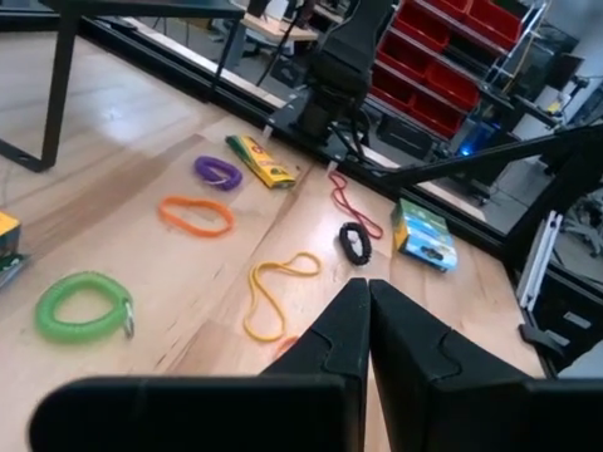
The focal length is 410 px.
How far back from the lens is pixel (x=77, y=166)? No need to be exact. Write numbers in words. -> three hundred sixty-three millimetres
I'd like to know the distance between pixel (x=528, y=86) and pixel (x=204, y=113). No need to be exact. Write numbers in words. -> three thousand eight hundred forty-one millimetres
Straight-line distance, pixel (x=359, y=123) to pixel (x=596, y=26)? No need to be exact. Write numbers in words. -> four thousand three hundred thirty millimetres
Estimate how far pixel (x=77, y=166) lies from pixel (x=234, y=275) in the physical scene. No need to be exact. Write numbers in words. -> one hundred sixty-eight millimetres
